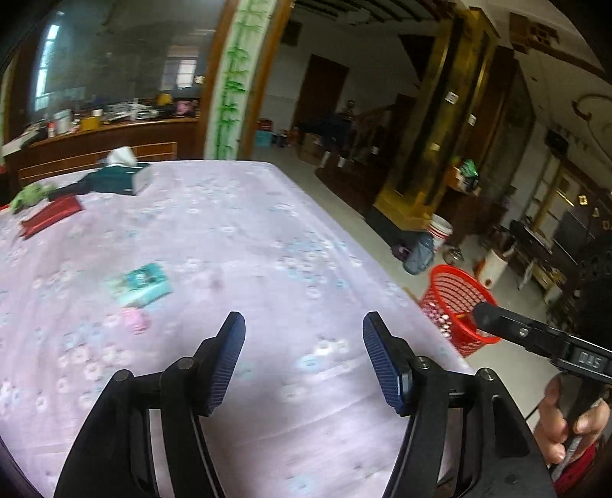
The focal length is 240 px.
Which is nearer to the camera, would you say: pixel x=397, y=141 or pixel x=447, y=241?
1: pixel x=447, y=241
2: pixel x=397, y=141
1

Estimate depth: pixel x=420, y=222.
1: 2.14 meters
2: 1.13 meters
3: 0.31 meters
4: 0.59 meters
1

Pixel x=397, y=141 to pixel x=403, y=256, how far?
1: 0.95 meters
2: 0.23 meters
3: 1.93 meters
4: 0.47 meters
3

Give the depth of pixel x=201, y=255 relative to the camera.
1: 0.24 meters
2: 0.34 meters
2

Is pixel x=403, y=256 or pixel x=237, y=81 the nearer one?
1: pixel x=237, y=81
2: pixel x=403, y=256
1

